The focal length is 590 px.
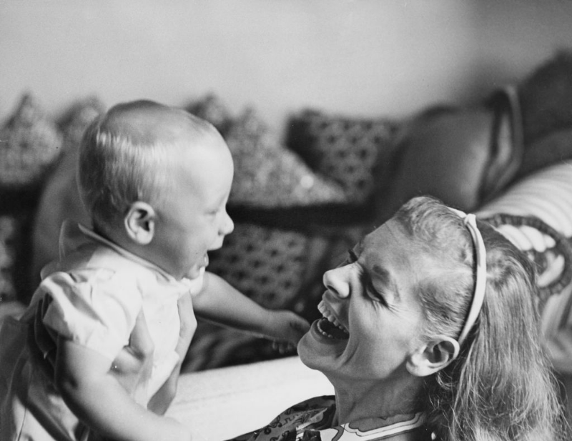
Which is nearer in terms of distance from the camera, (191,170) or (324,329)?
(191,170)

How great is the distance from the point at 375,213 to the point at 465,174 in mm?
238

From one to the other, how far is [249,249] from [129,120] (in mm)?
455

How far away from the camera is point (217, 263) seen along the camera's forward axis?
2.83 ft

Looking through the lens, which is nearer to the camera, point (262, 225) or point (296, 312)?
point (296, 312)

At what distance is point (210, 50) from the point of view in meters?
0.91

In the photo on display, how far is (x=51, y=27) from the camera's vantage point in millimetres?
722

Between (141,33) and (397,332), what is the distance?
0.54 meters

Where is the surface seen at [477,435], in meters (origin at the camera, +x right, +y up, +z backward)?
(0.18, -0.21, -0.57)

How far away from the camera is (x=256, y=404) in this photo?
2.40 feet

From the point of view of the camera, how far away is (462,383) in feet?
1.84

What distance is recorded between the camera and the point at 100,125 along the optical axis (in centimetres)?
47

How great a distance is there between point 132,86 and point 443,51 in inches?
22.1

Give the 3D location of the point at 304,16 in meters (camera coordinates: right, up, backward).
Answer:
(0.03, 0.33, -0.96)

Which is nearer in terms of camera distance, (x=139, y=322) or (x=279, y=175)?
(x=139, y=322)

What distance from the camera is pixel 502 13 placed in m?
1.08

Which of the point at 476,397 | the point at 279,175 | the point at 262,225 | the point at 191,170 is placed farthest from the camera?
the point at 279,175

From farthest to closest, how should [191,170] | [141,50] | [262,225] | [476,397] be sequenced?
[262,225] > [141,50] > [476,397] > [191,170]

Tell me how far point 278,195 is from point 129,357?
676 millimetres

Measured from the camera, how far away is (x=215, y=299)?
636 mm

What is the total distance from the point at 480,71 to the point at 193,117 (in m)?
0.81

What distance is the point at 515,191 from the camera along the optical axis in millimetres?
1071

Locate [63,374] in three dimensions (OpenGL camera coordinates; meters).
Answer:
(-0.18, -0.12, -0.47)
